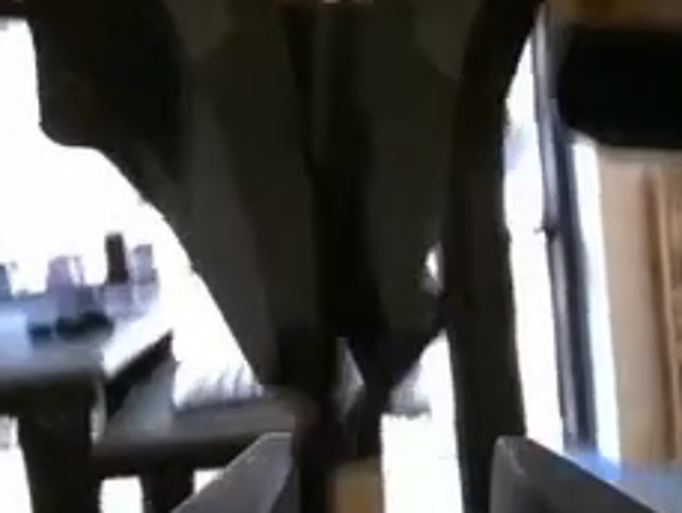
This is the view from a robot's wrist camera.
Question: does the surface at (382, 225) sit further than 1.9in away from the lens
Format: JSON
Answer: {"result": true}

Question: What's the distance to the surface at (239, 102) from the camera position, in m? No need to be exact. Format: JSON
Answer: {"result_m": 0.11}

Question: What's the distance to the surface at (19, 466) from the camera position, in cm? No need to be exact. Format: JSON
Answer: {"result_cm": 97}

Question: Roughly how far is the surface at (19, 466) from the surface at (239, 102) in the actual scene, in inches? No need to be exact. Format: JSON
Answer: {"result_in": 37}

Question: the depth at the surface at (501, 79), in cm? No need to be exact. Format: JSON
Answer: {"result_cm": 14}

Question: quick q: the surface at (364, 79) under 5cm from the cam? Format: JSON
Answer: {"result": false}

